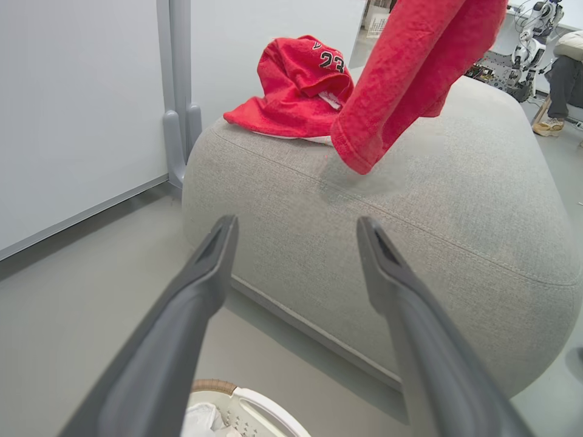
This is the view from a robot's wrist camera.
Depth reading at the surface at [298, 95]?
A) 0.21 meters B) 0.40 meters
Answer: B
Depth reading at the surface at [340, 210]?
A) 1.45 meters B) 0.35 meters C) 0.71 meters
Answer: B
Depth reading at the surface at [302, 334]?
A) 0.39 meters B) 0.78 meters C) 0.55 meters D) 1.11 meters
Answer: C
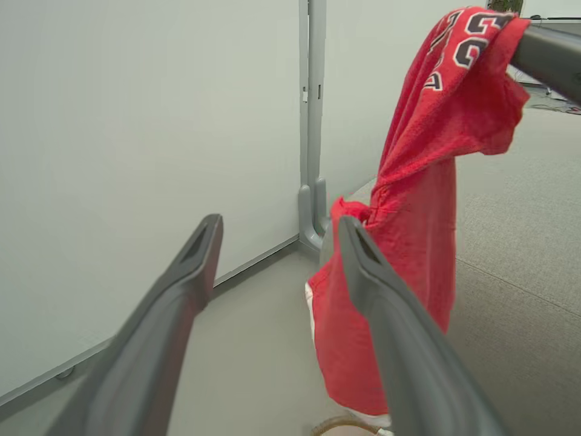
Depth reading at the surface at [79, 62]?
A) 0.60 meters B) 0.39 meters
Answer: B
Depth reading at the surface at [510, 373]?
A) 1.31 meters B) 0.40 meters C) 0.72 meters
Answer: B
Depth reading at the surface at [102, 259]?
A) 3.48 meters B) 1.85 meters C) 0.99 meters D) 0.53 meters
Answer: D
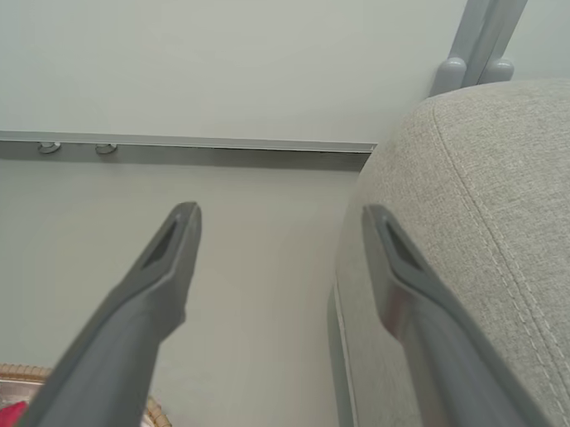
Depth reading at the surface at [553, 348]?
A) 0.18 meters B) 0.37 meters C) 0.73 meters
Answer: A
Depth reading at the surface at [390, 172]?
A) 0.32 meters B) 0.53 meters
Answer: A
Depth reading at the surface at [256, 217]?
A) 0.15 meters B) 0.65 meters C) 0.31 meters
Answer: B
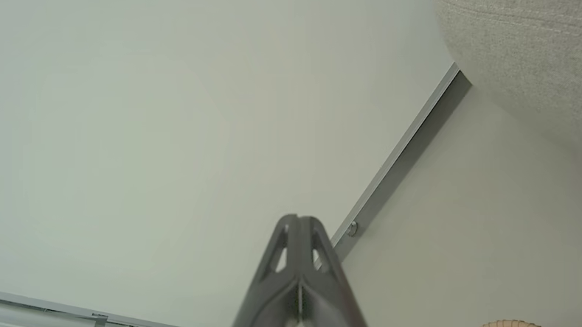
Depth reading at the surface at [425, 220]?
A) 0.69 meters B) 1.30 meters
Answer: A
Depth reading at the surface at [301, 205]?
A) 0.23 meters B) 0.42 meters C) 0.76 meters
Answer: C
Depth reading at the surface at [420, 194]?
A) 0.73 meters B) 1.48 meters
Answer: A
